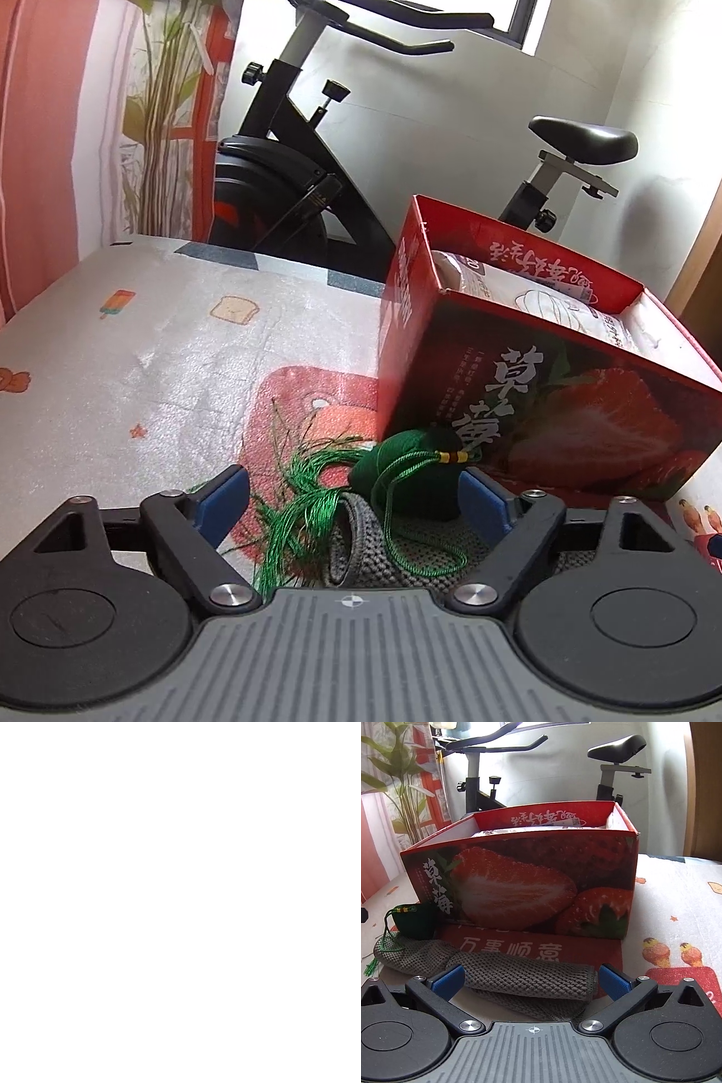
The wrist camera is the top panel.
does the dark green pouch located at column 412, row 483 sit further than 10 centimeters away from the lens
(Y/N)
Y
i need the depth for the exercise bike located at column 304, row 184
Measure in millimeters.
802 millimeters.
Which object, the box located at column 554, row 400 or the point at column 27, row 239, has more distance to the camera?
The farther one is the point at column 27, row 239.
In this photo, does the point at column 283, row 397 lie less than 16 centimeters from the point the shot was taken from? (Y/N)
N
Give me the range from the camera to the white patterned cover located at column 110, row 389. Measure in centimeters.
Looks like 26.3 centimeters.
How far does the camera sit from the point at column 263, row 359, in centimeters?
33.6 centimeters or so.
